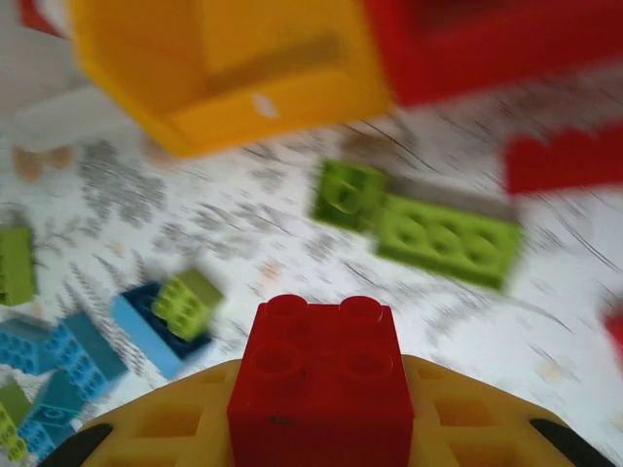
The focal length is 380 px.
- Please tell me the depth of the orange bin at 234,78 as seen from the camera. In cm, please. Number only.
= 21.5
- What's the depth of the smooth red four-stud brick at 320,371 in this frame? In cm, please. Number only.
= 6.7
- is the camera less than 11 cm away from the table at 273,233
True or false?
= False.
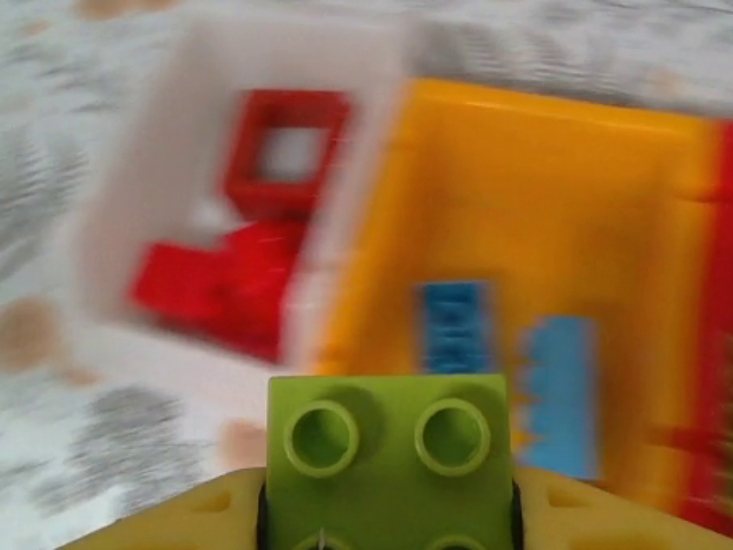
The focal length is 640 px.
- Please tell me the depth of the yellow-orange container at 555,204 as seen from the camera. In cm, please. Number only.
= 29.5
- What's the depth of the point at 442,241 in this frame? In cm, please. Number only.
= 31.3
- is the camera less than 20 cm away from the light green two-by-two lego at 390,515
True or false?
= True.
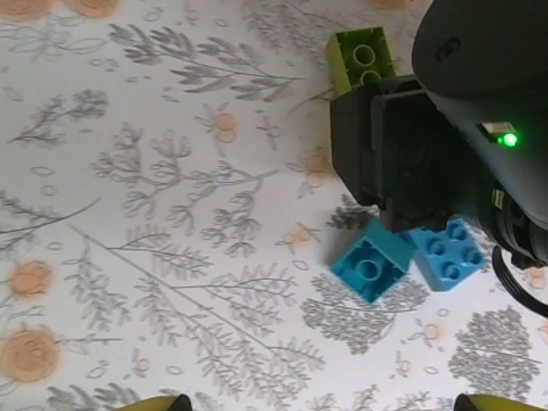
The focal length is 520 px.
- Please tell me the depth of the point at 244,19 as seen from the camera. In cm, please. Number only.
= 31.9
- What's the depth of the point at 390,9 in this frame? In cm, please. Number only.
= 33.3
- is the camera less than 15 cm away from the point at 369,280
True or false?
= False.
